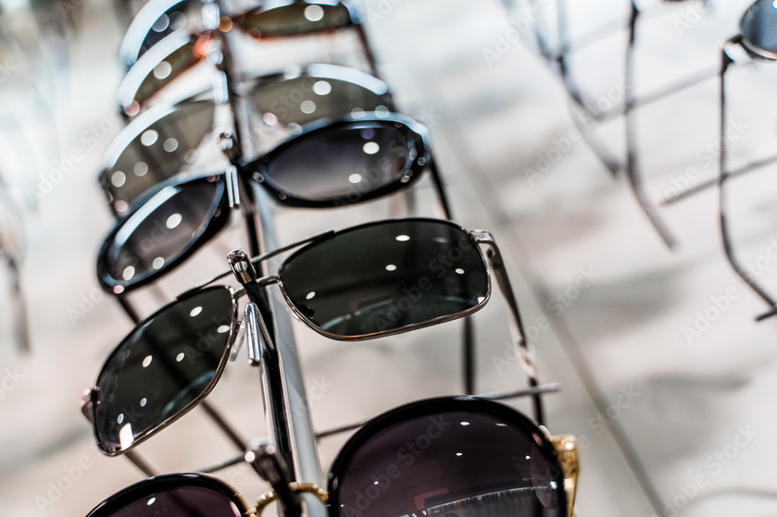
[request] Estimate the camera's range to the rectangular lens sunglasses seen at (317, 296). Reply in plain English.
[reply] The depth is 247 millimetres.
[request] Estimate how far from the lens the sunglasses temple arm seen at (514, 320) is. Reply in plain English.
[reply] The depth is 270 millimetres.
[request] How far do you reckon the rectangular lens sunglasses seen at (317, 296) is from the sunglasses temple arm seen at (514, 320)? Reply in plain English.
[reply] Just about 67 millimetres.
[request] In this image, which is closer: the dark tinted lens seen at (448, 503) or the spot at (636, 215)? Reply in plain English.
[reply] The closer one is the dark tinted lens seen at (448, 503).
